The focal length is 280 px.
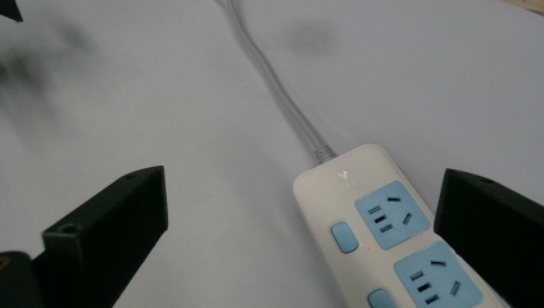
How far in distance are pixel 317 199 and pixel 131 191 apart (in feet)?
0.430

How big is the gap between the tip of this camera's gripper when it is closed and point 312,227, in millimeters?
78

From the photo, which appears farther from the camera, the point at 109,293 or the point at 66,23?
the point at 66,23

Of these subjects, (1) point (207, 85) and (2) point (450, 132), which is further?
(1) point (207, 85)

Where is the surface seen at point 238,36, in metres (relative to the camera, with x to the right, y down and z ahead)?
(-0.037, -0.130, 0.309)

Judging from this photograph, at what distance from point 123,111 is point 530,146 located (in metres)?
0.354

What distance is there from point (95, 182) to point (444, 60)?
33.5 cm

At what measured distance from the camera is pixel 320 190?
0.187 m

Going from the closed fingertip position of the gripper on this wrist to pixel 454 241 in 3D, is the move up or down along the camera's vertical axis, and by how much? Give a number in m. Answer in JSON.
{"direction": "down", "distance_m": 0.020}

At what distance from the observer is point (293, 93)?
26.2cm

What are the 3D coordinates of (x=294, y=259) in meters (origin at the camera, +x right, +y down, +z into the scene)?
(0.016, 0.075, 0.196)

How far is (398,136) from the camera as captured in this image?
0.740 ft

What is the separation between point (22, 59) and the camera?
1.154ft

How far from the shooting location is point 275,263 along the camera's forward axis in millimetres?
197

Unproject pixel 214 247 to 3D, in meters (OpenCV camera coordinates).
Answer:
(-0.042, 0.070, 0.208)

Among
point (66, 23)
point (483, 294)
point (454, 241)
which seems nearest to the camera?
point (454, 241)

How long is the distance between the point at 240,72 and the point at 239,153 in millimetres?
93

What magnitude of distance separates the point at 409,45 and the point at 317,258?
21.6 centimetres

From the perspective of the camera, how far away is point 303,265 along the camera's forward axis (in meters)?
0.193

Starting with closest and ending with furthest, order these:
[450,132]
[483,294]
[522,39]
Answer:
[483,294]
[450,132]
[522,39]

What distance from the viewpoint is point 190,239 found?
214 mm

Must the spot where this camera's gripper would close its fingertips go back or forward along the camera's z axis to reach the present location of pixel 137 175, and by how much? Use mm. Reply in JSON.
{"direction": "back", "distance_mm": 29}

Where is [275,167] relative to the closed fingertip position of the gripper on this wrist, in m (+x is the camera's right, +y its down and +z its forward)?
(-0.006, 0.005, 0.118)

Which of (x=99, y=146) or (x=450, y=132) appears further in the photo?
(x=99, y=146)

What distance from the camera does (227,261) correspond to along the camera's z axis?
202mm

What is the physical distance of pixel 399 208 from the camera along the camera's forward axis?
0.173 metres

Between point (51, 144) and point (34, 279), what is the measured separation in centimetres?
29.4
